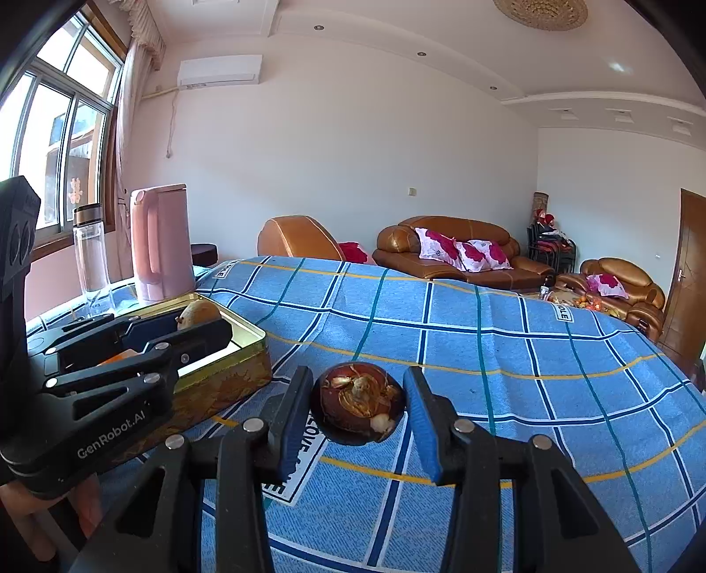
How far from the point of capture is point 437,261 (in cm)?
229.1

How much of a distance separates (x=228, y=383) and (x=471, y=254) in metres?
2.613

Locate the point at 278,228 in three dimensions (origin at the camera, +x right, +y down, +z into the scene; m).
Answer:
(-0.440, -0.425, 1.441)

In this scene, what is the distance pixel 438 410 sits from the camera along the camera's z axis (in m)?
0.081

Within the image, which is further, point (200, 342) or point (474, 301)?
point (474, 301)

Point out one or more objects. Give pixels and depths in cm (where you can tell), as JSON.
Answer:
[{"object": "clear bottle", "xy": [91, 251]}, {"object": "tin", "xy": [238, 353], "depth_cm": 22.3}, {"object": "dark brown-red round fruit", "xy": [358, 403], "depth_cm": 10.2}]

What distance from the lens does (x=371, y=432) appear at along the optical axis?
0.328 feet

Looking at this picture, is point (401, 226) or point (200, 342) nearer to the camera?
point (200, 342)

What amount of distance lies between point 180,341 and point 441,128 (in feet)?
11.209

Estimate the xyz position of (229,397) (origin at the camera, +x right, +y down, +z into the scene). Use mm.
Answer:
(-119, 88, 223)

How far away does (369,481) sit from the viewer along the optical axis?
0.533ft

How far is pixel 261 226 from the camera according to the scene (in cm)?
236.3

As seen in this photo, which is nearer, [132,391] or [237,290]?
[132,391]

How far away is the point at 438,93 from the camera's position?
2.399 meters

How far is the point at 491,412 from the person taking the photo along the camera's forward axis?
0.737ft

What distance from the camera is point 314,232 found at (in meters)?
1.413

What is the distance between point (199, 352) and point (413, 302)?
0.319 metres

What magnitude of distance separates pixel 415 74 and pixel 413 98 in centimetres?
36.3
